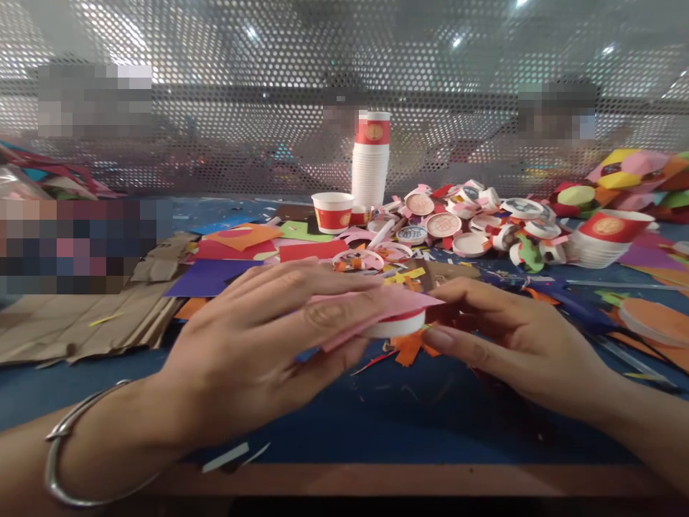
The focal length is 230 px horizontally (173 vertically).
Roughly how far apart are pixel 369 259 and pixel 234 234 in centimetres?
23.9

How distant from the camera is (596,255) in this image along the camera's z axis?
317 millimetres

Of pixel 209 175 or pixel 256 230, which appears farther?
pixel 209 175

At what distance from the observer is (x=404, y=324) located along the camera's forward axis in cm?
13.0

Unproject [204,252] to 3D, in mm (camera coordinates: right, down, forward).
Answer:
(-205, -12, 356)

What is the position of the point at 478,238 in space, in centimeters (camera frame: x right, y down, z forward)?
(21.3, -4.3, 35.8)

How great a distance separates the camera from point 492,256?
360 mm

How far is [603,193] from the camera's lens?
0.451 meters

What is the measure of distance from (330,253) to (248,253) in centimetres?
12.1

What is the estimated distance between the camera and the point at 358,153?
1.452ft

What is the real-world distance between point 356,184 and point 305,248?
22.9 centimetres

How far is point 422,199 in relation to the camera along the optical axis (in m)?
0.388

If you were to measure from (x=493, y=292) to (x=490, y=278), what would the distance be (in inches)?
6.47

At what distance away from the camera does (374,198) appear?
0.501 m

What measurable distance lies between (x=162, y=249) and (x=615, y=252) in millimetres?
649

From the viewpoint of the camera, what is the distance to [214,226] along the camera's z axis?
45.0 cm

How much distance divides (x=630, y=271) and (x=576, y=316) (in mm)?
216

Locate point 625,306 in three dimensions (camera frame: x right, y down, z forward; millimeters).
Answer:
(322, 73, 247)

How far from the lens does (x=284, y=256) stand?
0.356m
